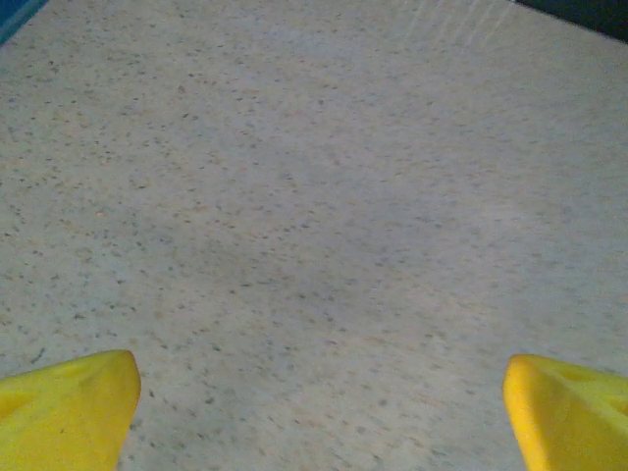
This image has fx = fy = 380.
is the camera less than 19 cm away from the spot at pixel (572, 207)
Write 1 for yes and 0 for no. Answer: 0
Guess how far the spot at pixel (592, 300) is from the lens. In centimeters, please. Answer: 26.3 cm
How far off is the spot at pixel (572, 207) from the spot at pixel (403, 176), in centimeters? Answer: 14.2 cm
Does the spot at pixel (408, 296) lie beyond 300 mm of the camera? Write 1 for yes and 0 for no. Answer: 0
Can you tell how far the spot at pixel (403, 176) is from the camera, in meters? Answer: 0.278 m
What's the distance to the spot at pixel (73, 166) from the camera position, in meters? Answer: 0.232 m
